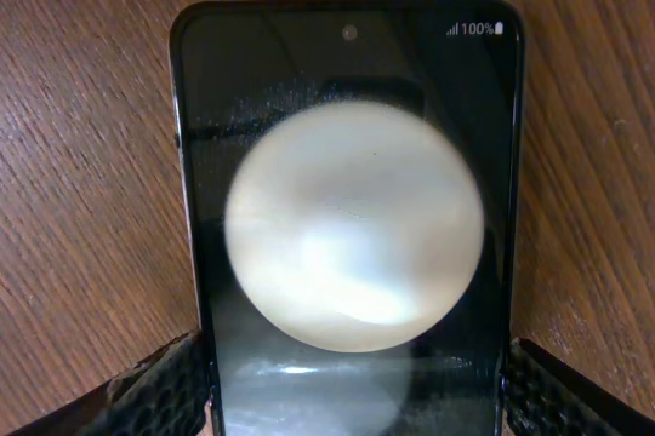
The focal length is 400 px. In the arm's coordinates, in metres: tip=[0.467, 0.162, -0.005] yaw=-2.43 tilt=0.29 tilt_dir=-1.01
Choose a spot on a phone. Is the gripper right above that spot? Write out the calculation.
Phone: at (405, 61)
Going straight down, the gripper lands at: (360, 358)
Gap right in the image ≈ 0.008 m
Gap up in the image ≈ 0.068 m
Image right, in the arm's axes = (cos(yaw), sin(yaw)) = (cos(-2.43), sin(-2.43)) = (-0.757, -0.653)
Image up, in the arm's axes = (-sin(yaw), cos(yaw)) = (0.653, -0.757)
Move = gap right * image right + gap up * image up = 0.008 * (-0.757, -0.653) + 0.068 * (0.653, -0.757) = (0.038, -0.057) m
New position = tip + move = (0.467, 0.162) + (0.038, -0.057) = (0.505, 0.105) m
Length of the move = sqrt(0.038^2 + (-0.057)^2) = 0.069 m
Lined up (within 0.02 m)? 0.069 >= 0.02, so no
